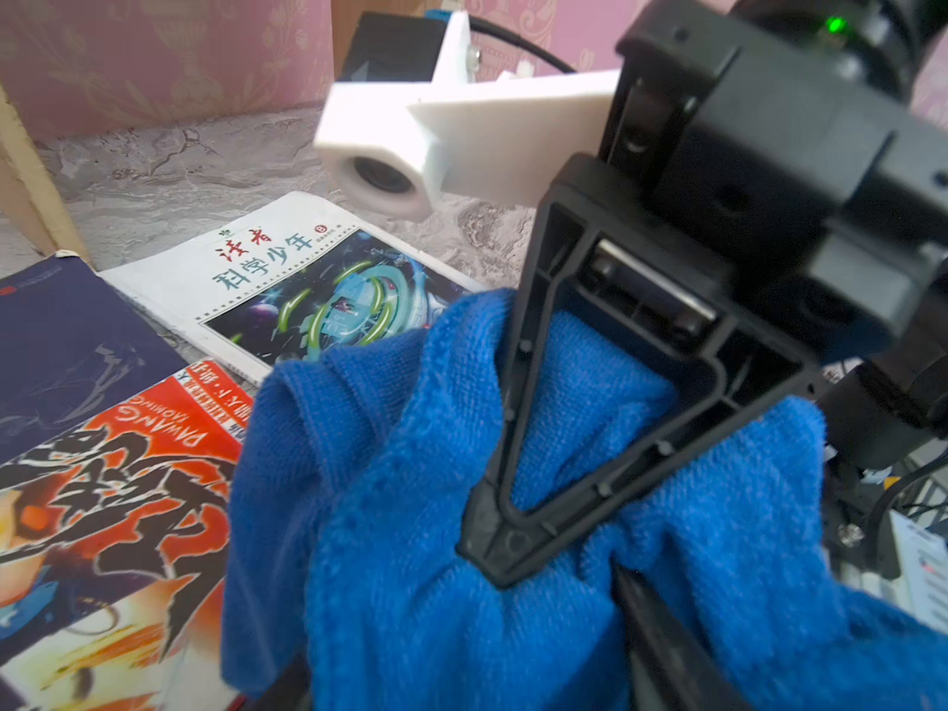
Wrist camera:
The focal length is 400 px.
Taking max over x of the image's centre point and the book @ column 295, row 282, which would be picked, the object or the centre?
A. the object B. the centre
Answer: B. the centre
Which direction, right or left, do you sweep the book to get it farther from the gripper, as the camera sees it?
A. left B. right
Answer: A. left
Would the cover @ column 46, row 351 have to move rightward in the picture to reach its centre?
A. yes B. no
Answer: A. yes
